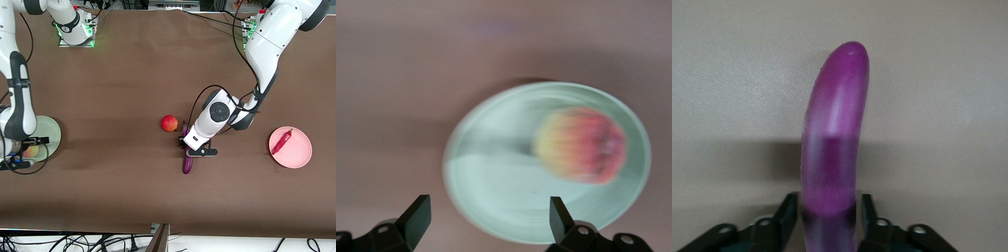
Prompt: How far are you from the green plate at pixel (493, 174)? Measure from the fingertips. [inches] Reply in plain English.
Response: The gap from the gripper tips to the green plate at pixel (493, 174) is around 3.6 inches.

